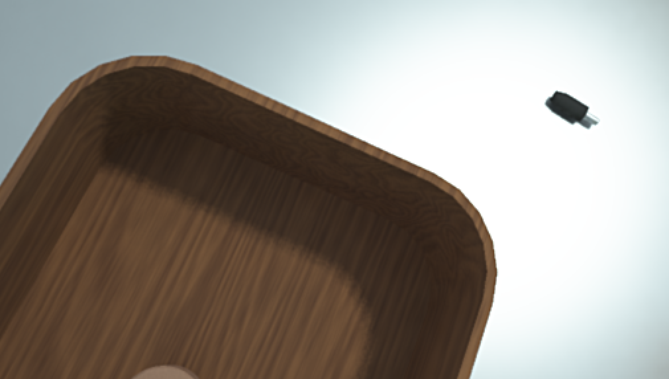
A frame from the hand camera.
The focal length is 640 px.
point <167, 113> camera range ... 34.3 cm
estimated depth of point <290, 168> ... 36.0 cm
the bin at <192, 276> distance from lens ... 35.1 cm
